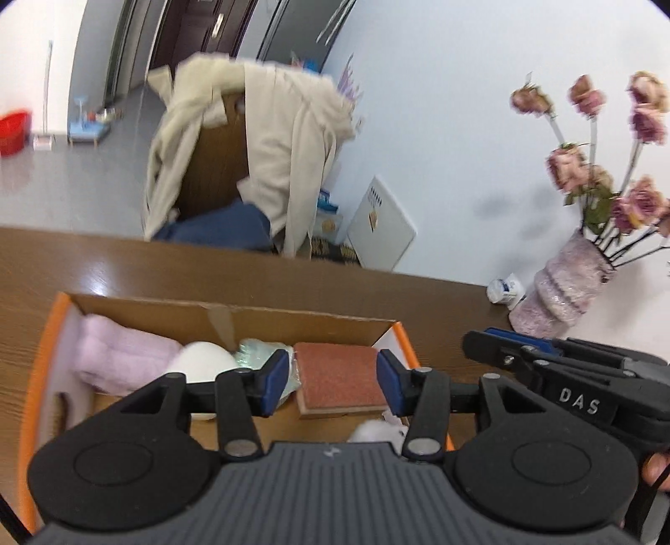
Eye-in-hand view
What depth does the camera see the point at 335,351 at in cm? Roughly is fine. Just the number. 32
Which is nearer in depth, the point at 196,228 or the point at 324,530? point at 324,530
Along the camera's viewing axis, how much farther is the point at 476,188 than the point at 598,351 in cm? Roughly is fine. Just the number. 68
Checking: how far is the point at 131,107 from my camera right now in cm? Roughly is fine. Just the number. 236
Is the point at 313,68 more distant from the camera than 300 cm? No.
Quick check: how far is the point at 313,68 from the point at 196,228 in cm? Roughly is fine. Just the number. 211
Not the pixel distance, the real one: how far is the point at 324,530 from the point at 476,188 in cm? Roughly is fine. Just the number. 94
